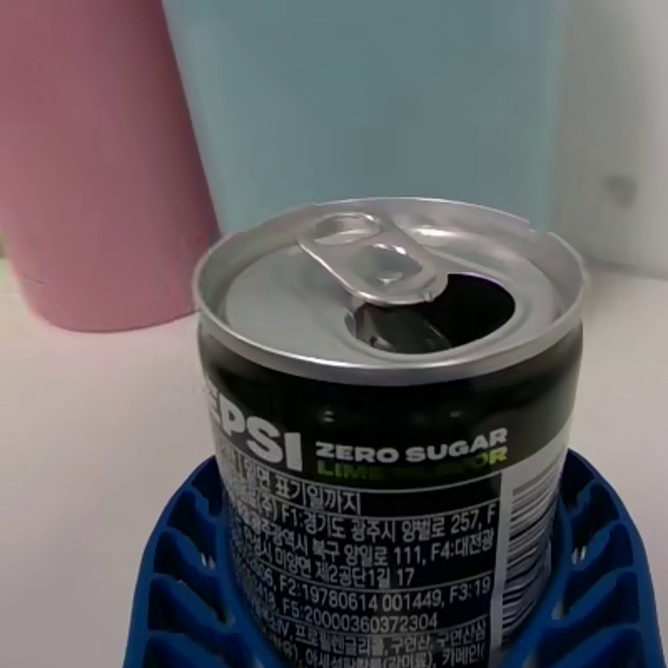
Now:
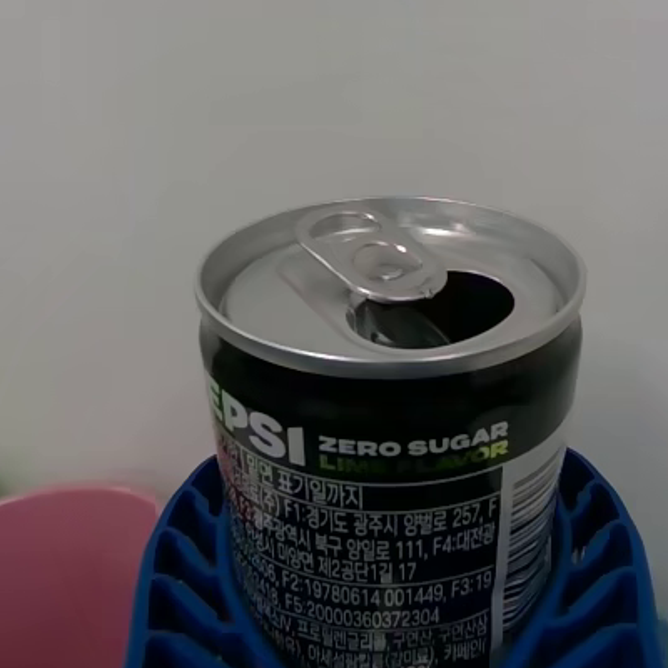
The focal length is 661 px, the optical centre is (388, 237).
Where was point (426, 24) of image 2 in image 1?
out of view
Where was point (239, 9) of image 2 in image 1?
out of view
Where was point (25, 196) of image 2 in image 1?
out of view
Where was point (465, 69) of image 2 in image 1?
out of view
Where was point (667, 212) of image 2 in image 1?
out of view
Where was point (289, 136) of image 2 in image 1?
out of view
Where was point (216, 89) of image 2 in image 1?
out of view
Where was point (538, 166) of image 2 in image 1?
out of view
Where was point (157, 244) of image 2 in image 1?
out of view
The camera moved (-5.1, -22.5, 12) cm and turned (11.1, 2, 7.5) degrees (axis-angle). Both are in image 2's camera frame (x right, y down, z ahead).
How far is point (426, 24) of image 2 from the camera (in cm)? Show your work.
Same point in image 1: out of view, so can't triangulate
Depth: about 21.0 cm
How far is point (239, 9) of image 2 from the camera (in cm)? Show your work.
Same point in image 1: out of view, so can't triangulate
Depth: about 22.6 cm
